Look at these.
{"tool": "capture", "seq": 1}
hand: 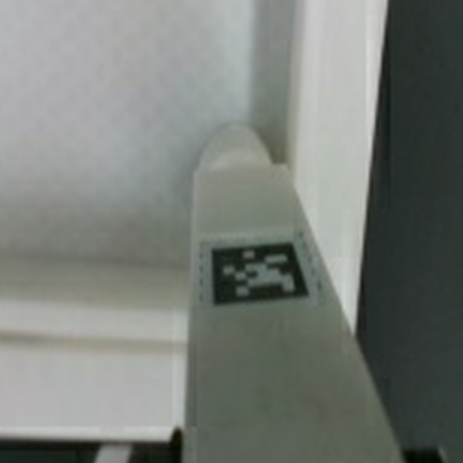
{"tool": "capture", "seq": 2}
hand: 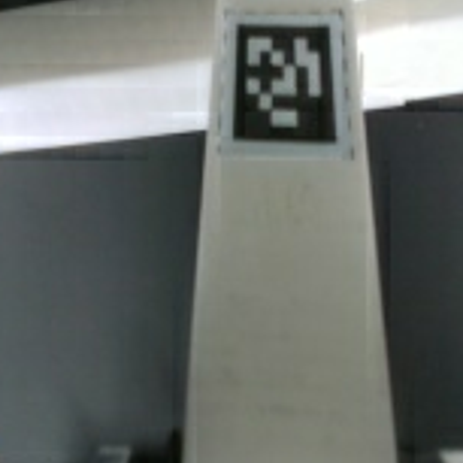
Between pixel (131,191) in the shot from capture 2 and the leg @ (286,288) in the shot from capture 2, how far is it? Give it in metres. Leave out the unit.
0.206
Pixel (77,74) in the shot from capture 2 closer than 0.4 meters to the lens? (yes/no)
yes
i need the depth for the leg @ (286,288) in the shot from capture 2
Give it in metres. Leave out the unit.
0.075
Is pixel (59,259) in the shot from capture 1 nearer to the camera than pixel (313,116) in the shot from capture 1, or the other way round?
pixel (313,116) in the shot from capture 1
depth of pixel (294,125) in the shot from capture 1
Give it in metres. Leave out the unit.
0.175
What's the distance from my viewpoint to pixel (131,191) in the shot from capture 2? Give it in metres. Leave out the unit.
0.270
